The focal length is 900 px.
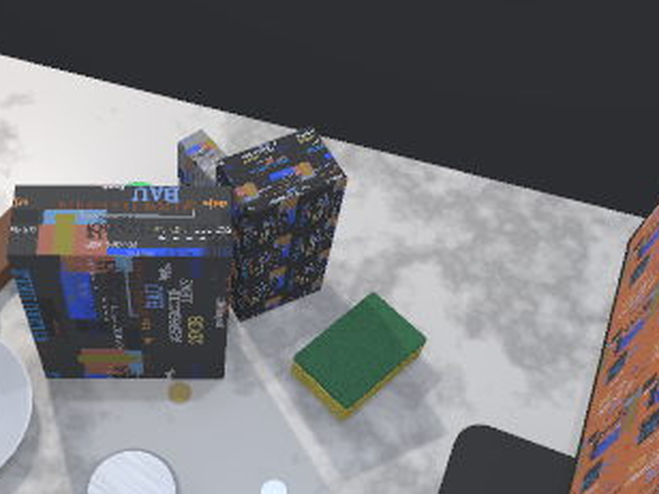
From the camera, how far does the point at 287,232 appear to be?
2.546 ft

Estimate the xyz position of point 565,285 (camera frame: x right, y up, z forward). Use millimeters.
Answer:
(230, -40, 940)

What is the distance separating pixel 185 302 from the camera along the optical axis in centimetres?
71.0

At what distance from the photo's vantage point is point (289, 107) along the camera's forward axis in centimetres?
126.6

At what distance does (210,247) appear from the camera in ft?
2.177

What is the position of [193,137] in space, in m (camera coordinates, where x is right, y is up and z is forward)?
(-0.133, 0.106, 0.884)

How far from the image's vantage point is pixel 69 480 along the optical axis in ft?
2.476

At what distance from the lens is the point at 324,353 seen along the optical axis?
2.703ft

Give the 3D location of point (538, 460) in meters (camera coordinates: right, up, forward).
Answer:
(0.182, -0.189, 0.818)

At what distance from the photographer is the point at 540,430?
846mm

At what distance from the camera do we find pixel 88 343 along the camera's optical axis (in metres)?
0.755

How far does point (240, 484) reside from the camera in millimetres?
776
